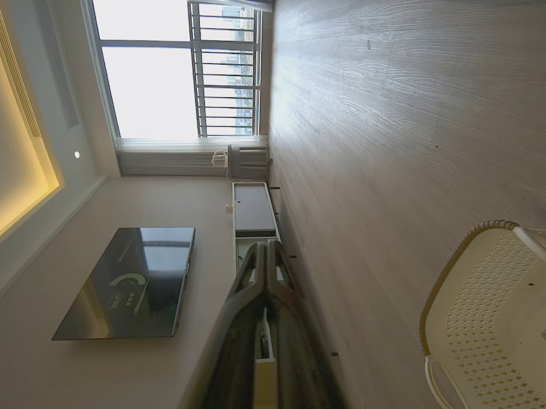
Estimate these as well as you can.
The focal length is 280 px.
What is the depth separation between the spot at (73, 353) and the spot at (257, 106), the farther of the two? (Unit: meters) A rough figure will do. -> Around 2.0m
Tell me the distance from the camera to the spot at (436, 98). (Unit: meters) A rough figure will do. -> Around 0.7m
which is nearer, the spot at (371, 370) or the spot at (113, 286) -> The spot at (371, 370)
What distance is the spot at (169, 262) from the camera at? (Unit: meters) A rough figure will do. -> Around 2.2m
Measure the straight-line distance from the spot at (101, 224) to the spot at (73, 353). (Unit: meters) A rough figure will do. -> Around 1.5m
